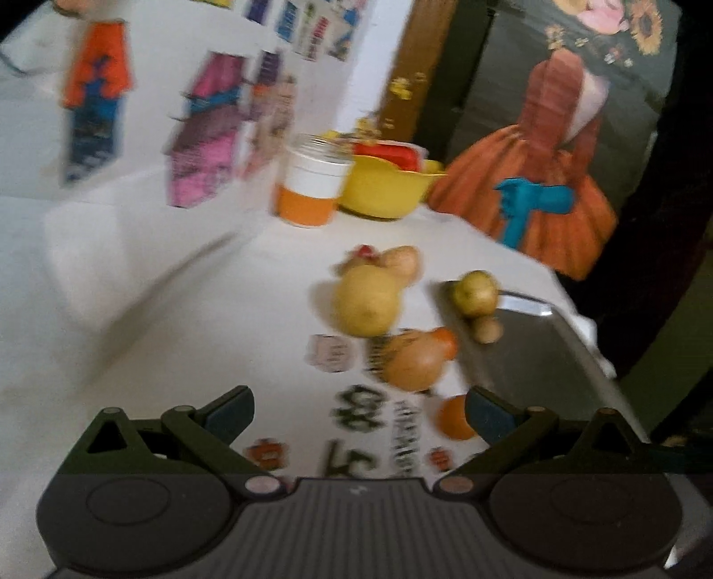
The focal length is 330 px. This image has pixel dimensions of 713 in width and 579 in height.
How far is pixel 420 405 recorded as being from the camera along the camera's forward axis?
9.05 inches

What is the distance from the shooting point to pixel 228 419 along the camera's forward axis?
109 mm

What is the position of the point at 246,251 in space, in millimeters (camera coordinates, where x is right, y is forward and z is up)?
(-116, 324, 59)

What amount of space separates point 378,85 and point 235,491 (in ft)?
2.19

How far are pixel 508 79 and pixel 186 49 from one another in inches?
32.36

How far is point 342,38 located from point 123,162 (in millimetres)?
411

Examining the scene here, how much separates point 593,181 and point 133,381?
3.561 ft

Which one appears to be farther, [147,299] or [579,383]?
[579,383]

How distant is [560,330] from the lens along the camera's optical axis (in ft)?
1.24

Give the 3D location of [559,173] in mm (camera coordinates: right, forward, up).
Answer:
(559, 745, 382)

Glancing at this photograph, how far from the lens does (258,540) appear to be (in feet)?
0.14

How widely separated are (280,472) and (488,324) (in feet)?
0.78

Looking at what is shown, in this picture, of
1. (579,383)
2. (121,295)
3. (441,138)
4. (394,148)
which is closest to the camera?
(121,295)

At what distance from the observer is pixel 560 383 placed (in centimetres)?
29.5

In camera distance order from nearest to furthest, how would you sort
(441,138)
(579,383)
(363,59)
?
(579,383)
(363,59)
(441,138)

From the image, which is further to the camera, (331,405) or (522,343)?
(522,343)

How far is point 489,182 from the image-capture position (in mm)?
801

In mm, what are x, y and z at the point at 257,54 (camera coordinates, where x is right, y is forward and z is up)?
(-75, 183, 189)

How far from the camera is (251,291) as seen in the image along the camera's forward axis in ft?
0.91

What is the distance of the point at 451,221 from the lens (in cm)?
61.3

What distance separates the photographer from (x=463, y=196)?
2.742 feet

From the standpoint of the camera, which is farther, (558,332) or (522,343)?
(558,332)

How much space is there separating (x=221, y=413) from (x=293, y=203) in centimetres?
32.9
